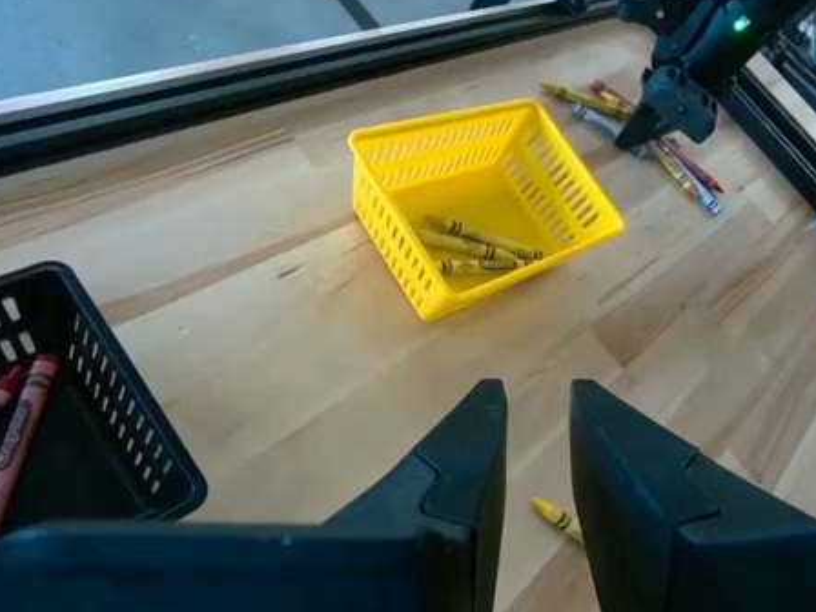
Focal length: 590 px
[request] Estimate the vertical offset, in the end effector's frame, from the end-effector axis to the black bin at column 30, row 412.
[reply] Viewed through the wrist-mounted camera, the black bin at column 30, row 412 is displaced vertically from the gripper's boresight by 6.6cm down.
